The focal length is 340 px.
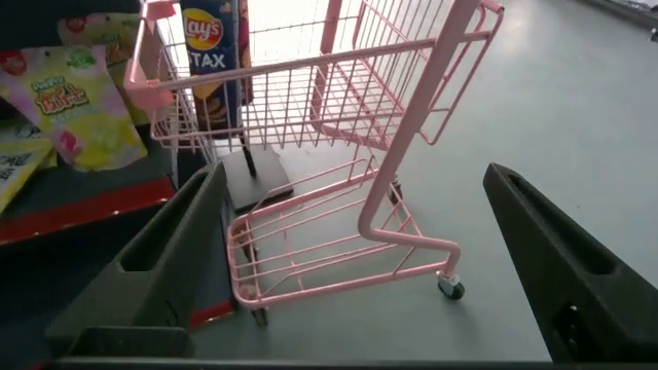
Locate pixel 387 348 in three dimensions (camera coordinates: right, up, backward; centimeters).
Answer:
(15.9, -43.2, -89.5)

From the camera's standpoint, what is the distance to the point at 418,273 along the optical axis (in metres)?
0.892

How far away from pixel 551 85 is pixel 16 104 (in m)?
2.063

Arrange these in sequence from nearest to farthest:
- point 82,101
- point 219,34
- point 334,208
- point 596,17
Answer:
point 219,34, point 82,101, point 334,208, point 596,17

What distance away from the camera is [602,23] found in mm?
2165

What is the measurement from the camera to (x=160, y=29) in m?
0.605

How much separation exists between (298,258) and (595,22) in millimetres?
2508

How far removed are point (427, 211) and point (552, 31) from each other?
178.6cm

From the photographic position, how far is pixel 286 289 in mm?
977

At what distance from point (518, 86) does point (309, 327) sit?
1.574 metres

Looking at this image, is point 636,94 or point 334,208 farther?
point 636,94

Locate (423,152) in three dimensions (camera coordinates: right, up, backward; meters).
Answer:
(0.398, 0.139, -1.400)

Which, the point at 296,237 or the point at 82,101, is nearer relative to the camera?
the point at 82,101

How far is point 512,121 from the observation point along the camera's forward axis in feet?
5.024

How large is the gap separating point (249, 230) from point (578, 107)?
1627 mm

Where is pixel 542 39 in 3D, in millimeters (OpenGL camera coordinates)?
(1324, 905, -2063)

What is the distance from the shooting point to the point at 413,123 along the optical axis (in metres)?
0.480

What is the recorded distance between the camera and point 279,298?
0.848m

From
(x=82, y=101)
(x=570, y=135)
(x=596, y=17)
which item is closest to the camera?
(x=82, y=101)

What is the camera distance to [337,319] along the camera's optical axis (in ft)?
3.104

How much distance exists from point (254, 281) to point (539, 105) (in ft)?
5.080

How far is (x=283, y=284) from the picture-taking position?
3.233 feet
